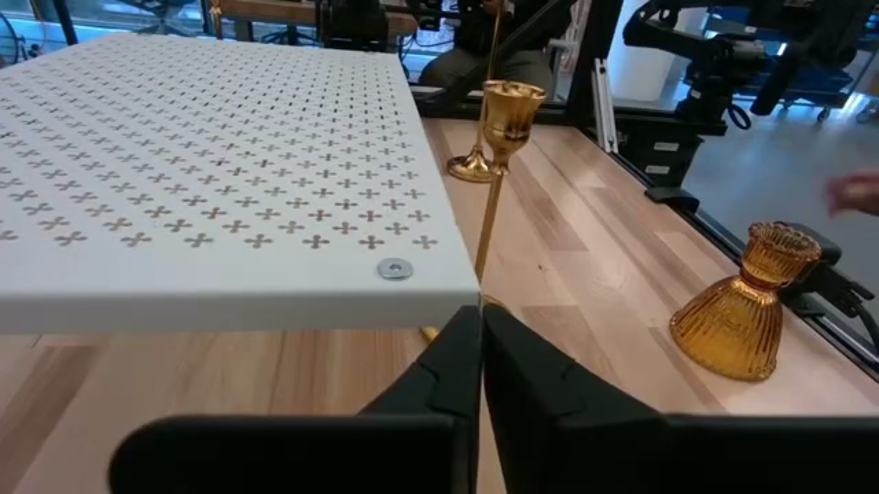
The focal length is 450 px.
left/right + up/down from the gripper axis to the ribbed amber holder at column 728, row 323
Go 0.187 m right and 0.095 m down.

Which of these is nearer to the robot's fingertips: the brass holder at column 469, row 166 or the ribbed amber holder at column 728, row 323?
The ribbed amber holder is the closer one.

